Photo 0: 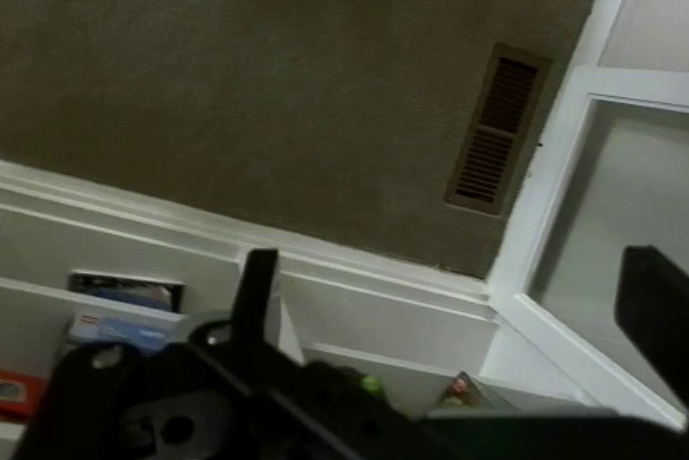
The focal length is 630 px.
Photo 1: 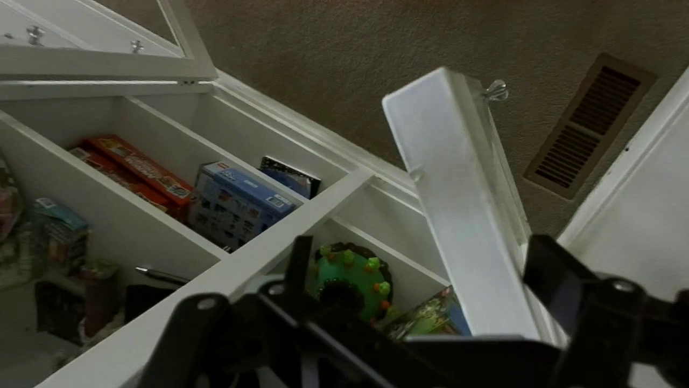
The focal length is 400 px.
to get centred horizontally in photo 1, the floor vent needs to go left.
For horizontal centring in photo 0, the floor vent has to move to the left.
